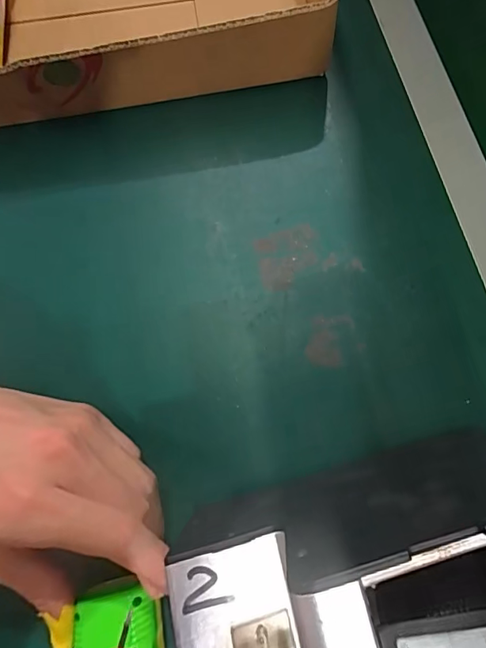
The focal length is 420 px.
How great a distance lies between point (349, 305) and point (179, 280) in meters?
0.124

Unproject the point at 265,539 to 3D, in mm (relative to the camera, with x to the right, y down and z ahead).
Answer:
(12, 94, 215)

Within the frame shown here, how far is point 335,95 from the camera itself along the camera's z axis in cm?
32.1

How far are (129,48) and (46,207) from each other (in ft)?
0.451

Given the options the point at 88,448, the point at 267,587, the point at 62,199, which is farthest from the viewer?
the point at 62,199

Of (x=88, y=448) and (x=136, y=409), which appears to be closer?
(x=88, y=448)

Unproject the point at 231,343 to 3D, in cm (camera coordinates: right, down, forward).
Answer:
(-0.7, 1.1, 30.8)

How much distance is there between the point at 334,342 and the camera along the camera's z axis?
0.972ft

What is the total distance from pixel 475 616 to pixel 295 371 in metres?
0.153

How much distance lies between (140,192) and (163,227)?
0.034m

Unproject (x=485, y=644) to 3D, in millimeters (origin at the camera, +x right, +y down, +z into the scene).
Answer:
(88, 111, 170)

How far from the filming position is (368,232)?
0.306 meters

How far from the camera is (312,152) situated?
0.317m

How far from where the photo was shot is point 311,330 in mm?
300

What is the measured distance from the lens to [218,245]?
1.033 feet

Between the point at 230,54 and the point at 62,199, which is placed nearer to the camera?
the point at 230,54

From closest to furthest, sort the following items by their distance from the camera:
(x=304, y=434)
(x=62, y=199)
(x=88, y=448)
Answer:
(x=88, y=448) < (x=304, y=434) < (x=62, y=199)

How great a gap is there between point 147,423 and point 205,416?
37mm

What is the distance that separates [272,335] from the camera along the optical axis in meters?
0.304

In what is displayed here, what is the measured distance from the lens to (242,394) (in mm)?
302

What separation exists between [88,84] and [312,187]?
0.591 ft

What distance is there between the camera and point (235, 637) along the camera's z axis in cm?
21.2

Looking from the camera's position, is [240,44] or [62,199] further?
[62,199]
